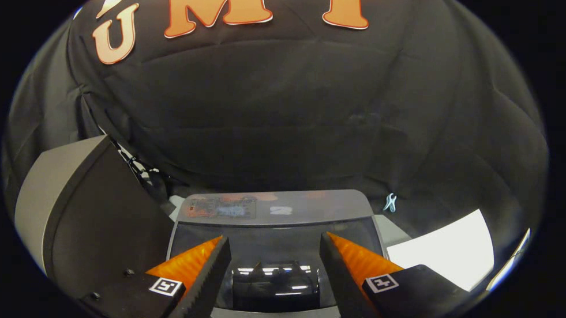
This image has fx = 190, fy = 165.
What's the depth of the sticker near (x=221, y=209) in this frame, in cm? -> approximately 33.2 cm
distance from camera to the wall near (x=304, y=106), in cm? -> approximately 70.0 cm
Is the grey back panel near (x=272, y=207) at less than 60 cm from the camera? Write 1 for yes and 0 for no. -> 1
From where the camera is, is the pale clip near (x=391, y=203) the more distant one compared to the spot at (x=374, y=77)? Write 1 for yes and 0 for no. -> 1
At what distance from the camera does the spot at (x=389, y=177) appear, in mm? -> approximately 968 mm
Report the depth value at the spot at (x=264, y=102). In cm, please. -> approximately 68.8 cm
